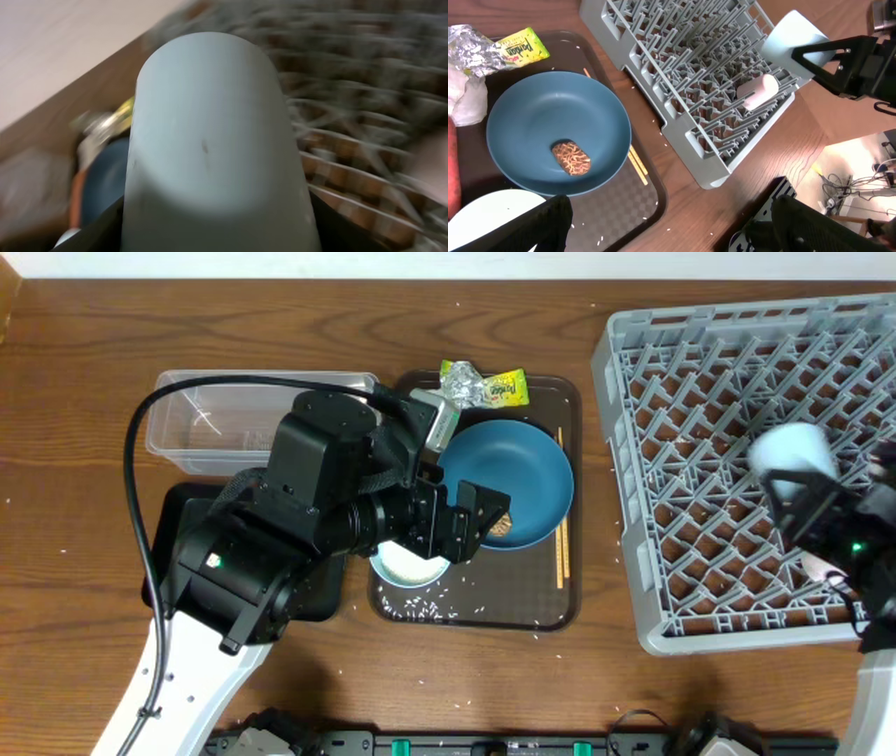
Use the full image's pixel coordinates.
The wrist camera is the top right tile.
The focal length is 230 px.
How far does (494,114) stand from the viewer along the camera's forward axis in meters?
0.31

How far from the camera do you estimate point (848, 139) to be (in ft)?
2.62

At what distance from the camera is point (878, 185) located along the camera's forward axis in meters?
2.19

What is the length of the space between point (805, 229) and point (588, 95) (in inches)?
15.70

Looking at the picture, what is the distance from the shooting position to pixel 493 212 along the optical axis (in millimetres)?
285

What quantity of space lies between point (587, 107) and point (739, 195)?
0.39 metres

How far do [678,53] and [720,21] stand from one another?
0.672ft

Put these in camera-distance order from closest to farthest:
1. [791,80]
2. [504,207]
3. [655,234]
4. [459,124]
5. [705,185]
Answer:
[504,207] < [459,124] < [655,234] < [705,185] < [791,80]

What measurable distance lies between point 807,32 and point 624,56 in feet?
1.04

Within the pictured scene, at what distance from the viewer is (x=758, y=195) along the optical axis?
566 mm

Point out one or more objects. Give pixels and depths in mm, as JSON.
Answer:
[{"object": "small cup", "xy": [758, 92], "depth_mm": 556}]

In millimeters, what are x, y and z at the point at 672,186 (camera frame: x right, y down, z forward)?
(-1, 122, 461)

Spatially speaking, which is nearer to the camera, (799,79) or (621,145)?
(621,145)

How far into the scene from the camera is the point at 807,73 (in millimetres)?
330

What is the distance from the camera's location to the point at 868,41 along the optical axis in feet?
0.87

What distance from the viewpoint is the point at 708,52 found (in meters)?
0.62

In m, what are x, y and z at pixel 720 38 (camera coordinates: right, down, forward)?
(0.124, -0.234, 0.607)

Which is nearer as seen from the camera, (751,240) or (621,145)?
(621,145)
